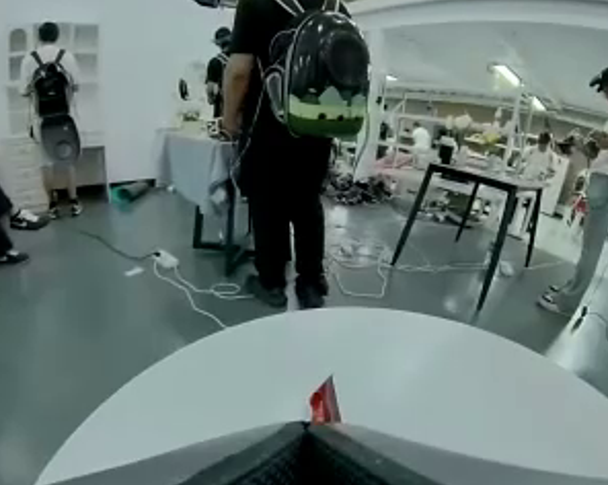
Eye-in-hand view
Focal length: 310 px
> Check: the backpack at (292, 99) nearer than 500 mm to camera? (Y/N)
N
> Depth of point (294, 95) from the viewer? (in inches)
39.8 in
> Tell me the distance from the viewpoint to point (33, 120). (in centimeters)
213.7 cm
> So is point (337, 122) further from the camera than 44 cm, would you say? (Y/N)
Y
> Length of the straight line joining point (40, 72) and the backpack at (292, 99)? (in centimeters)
262.8 cm
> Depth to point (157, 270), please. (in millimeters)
1841 mm
